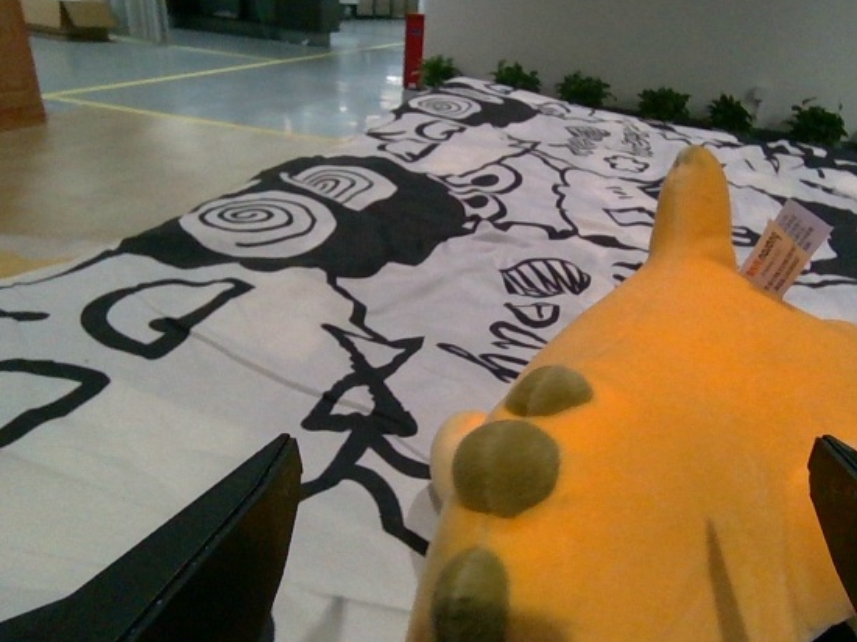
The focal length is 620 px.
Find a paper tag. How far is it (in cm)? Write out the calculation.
Position in the image: (782, 245)
Edge pixels: (763, 233), (806, 265)
Apparent size = √((806 - 763)² + (265 - 233)²) = 54 px
Actual size ≈ 2.1 cm
Depth = focal length × actual size / apparent size = 620 × 2.1 / 54 = 24.1 cm
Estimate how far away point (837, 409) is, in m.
0.180
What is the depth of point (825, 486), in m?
0.098
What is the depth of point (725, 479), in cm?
14.7
